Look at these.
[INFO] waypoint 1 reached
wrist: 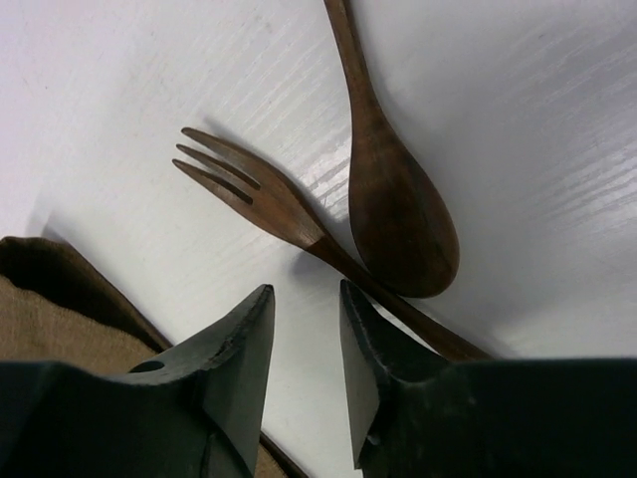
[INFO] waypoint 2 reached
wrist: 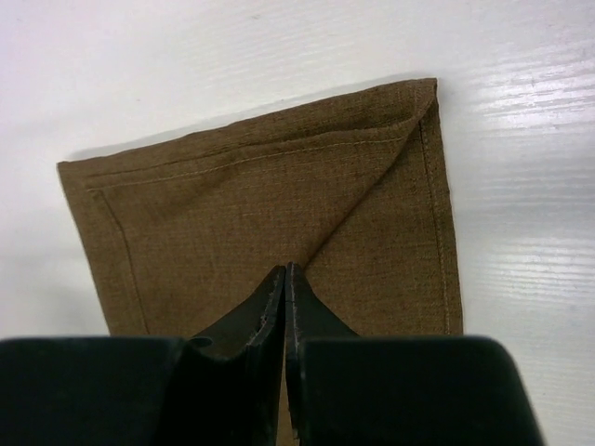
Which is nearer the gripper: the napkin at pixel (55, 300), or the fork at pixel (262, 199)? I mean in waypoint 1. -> the fork
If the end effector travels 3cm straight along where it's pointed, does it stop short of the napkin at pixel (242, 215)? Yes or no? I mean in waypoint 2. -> yes
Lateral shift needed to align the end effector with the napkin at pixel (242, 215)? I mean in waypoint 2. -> 2.8cm to the left
